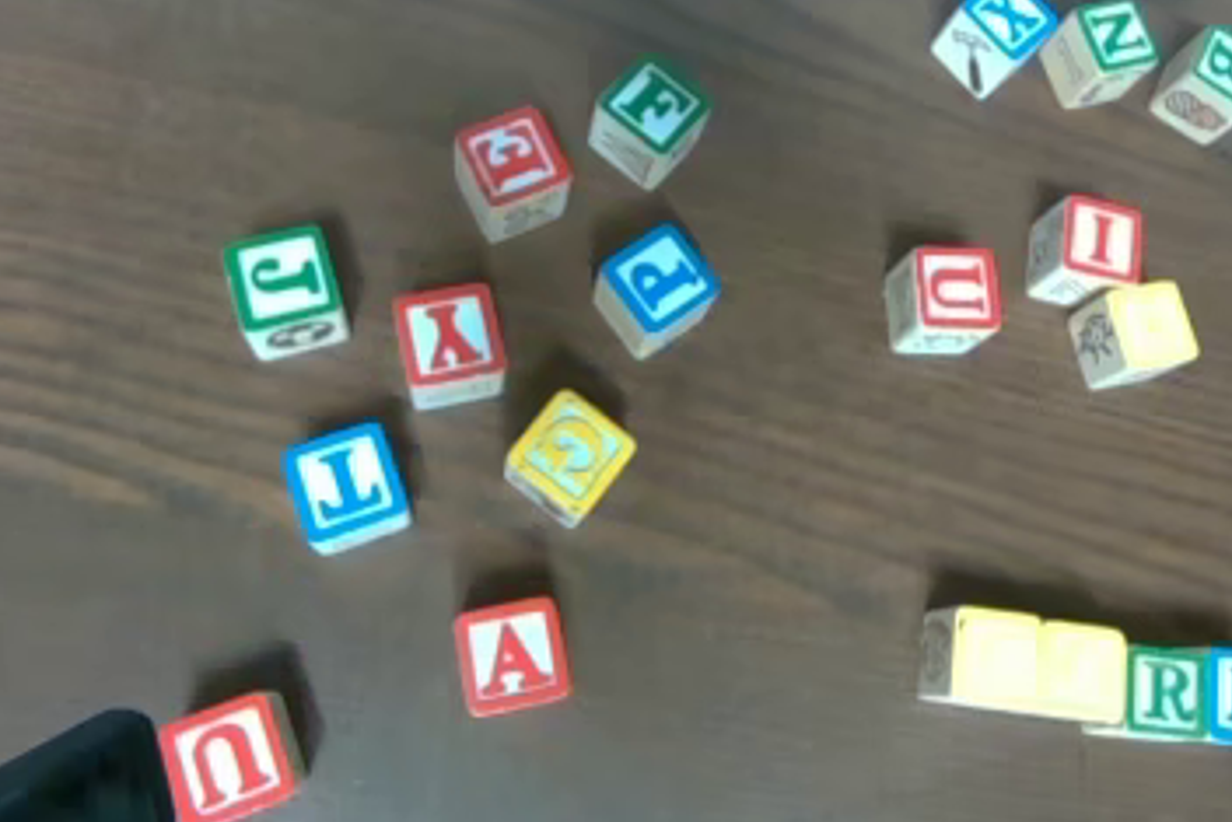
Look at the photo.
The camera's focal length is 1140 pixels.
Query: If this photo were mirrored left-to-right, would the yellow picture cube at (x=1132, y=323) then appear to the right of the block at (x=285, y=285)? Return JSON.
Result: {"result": "no"}
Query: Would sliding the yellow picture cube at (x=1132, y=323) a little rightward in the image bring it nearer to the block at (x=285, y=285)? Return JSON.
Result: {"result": "no"}
